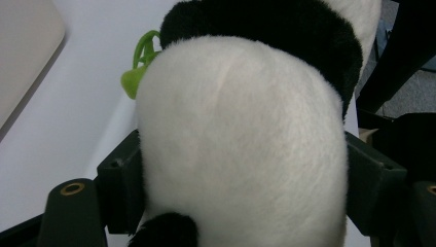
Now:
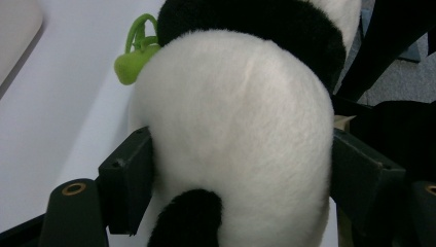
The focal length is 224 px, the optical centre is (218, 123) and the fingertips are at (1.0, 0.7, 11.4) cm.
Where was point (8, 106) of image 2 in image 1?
[29, 117]
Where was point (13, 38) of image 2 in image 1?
[37, 52]
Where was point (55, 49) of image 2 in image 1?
[75, 62]
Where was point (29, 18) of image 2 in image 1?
[52, 32]
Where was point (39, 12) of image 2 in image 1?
[61, 27]
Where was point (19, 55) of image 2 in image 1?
[40, 68]
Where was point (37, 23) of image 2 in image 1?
[59, 37]
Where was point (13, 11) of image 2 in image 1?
[38, 26]
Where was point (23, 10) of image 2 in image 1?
[47, 25]
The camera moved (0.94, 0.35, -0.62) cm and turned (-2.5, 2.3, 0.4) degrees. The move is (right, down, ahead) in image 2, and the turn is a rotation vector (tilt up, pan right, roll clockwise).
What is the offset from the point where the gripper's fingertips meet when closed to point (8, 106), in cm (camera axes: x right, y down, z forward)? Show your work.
In image 1: (29, 117)
Lens distortion: small
Corrected for the turn = (29, 117) rotated by (2.5, -2.3, -0.4) degrees = (13, 108)
Disparity in x = 13 - 8 = 5 px, too small to triangulate
Depth by eye ~ 20.8 cm
Right of the camera = (x - centre x) * depth / focal length = (8 - 218) * 20.8 / 224 = -19.5 cm
Down from the camera = (y - centre y) * depth / focal length = (106 - 123) * 20.8 / 224 = -1.6 cm
Offset = (right, down, depth) - fingertips = (-19.5, -1.6, 20.8) - (1.0, 0.7, 11.4) = (-20.5, -2.3, 9.4) cm
Between the fingers? no
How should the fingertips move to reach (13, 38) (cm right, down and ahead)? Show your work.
In image 1: (37, 52)
Lens distortion: small
Corrected for the turn = (37, 52) rotated by (2.5, -2.3, -0.4) degrees = (18, 40)
Disparity in x = 18 - 13 = 5 px, too small to triangulate
Depth by eye ~ 21.2 cm
Right of the camera = (x - centre x) * depth / focal length = (13 - 218) * 21.2 / 224 = -19.4 cm
Down from the camera = (y - centre y) * depth / focal length = (38 - 123) * 21.2 / 224 = -8.0 cm
Offset = (right, down, depth) - fingertips = (-19.4, -8.0, 21.2) - (1.0, 0.7, 11.4) = (-20.4, -8.7, 9.8) cm
Between the fingers? no
